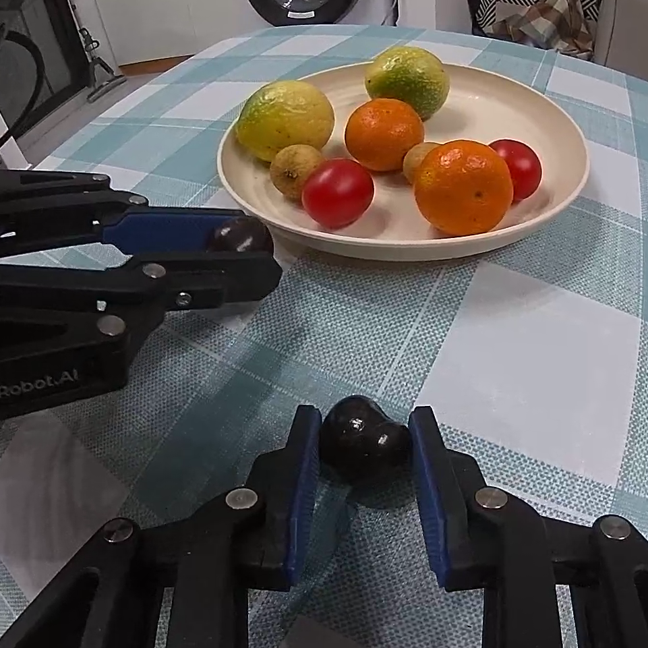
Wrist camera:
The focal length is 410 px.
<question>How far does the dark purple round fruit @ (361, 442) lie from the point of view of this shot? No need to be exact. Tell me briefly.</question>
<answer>The distance between the lens and the dark purple round fruit @ (361, 442) is 11 cm.</answer>
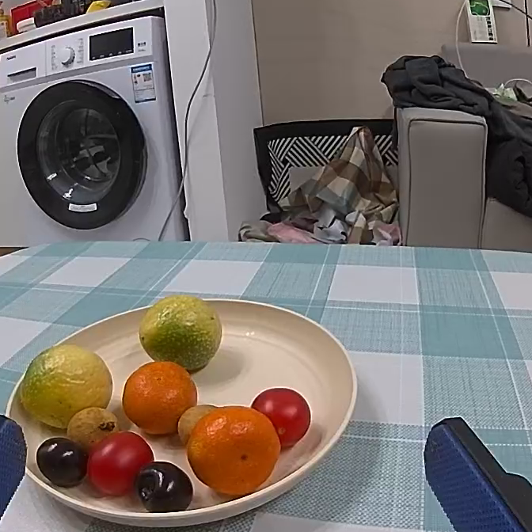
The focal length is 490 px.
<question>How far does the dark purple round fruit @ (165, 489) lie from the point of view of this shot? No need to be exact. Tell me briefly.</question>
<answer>The distance between the lens and the dark purple round fruit @ (165, 489) is 19 cm.</answer>
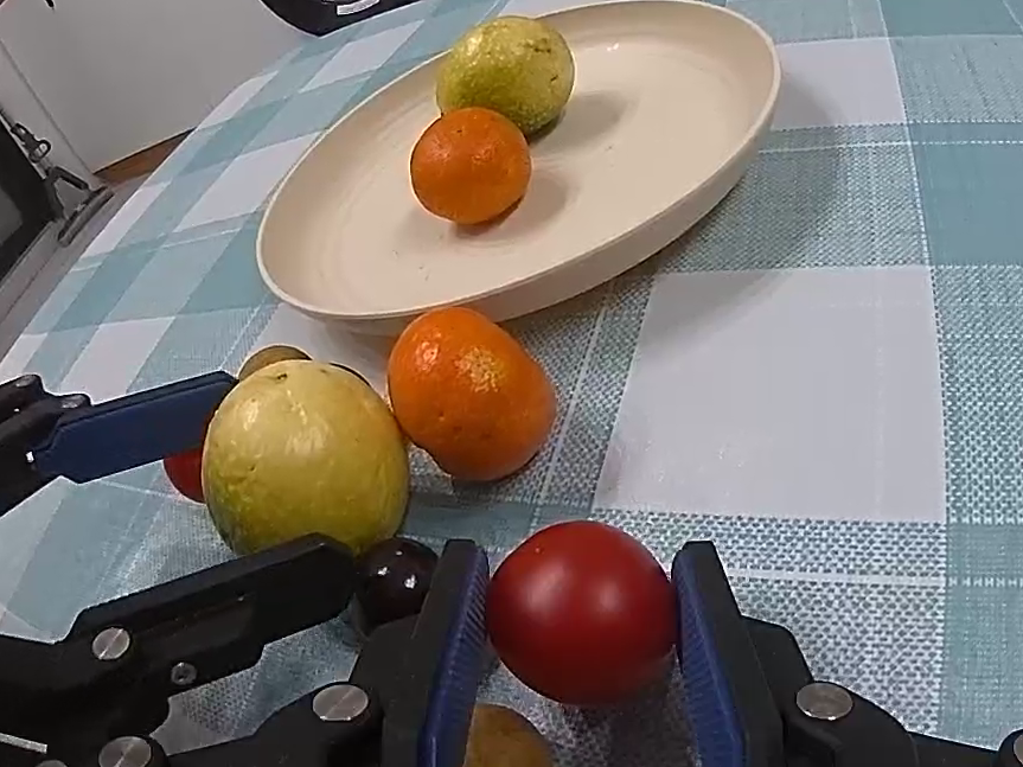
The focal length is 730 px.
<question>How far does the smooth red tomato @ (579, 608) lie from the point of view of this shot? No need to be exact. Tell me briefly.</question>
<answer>The distance between the lens and the smooth red tomato @ (579, 608) is 11 cm.</answer>
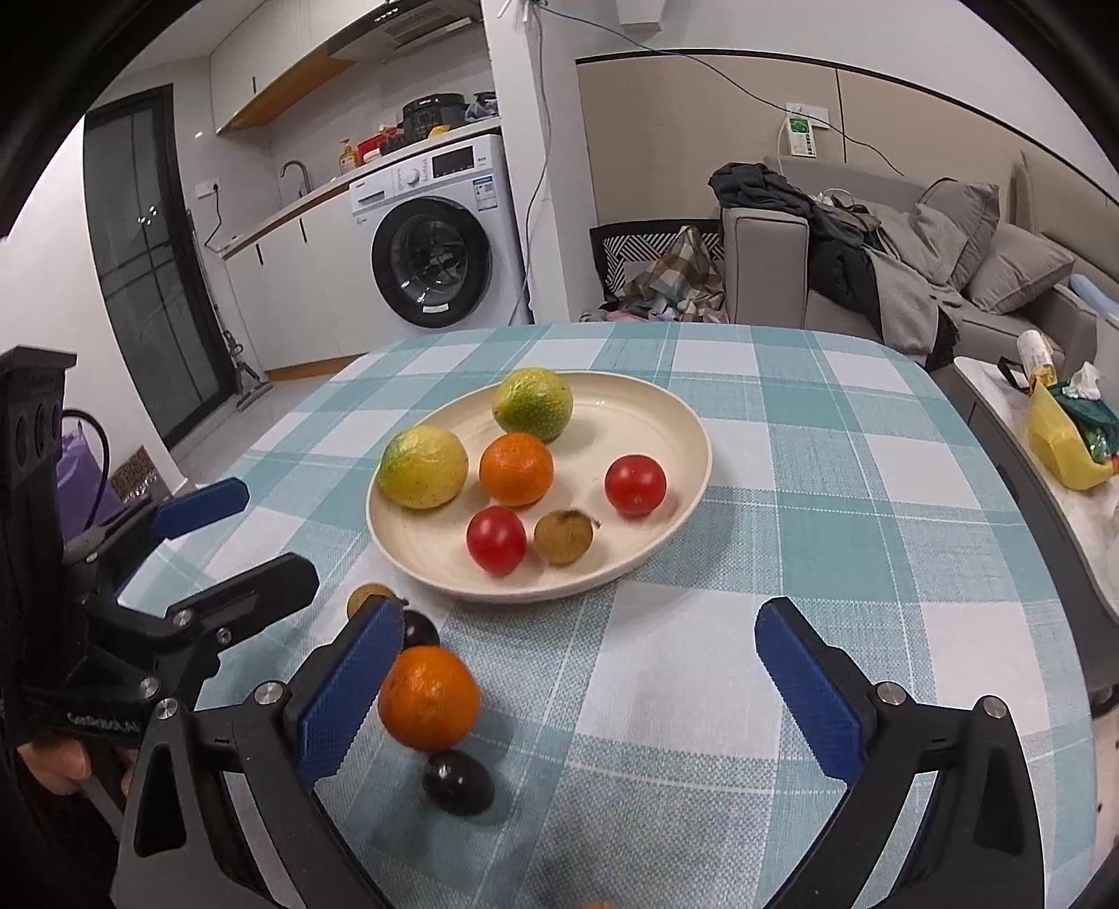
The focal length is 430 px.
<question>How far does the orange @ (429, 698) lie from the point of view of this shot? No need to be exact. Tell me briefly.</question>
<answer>The distance between the lens and the orange @ (429, 698) is 12 cm.</answer>
